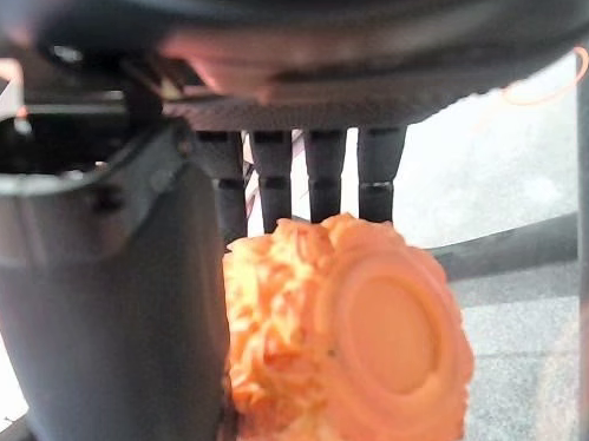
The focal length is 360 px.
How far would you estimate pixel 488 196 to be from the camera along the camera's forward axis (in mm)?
650

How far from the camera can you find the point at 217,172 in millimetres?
110

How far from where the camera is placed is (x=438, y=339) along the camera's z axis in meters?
0.096

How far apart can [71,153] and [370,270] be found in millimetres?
73

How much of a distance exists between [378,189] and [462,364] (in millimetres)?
64

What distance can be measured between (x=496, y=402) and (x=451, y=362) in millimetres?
503

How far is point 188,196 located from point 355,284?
5.6 cm

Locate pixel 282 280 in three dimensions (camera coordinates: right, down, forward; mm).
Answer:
(-3, 15, 92)

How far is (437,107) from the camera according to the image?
0.070 m

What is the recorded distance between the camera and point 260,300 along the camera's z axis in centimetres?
9.0

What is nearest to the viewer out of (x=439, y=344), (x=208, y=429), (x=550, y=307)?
(x=208, y=429)

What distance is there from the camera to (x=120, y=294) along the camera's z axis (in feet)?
0.147

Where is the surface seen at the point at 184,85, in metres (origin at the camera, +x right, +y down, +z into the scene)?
(-0.016, -0.020, 0.053)

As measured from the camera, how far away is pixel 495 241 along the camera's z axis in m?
0.587

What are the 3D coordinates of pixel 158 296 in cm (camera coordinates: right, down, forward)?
(-1.9, 1.1, 4.9)

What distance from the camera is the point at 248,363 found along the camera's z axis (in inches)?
3.21

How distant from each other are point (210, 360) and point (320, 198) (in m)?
0.077

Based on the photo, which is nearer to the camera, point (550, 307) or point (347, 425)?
point (347, 425)

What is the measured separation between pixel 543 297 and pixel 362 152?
19.56 inches

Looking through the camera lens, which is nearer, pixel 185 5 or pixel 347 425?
pixel 185 5

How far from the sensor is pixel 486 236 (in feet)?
2.013

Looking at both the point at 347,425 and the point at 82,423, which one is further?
the point at 347,425

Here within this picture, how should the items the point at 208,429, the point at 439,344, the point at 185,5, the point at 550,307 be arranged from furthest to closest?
the point at 550,307 > the point at 439,344 > the point at 208,429 > the point at 185,5
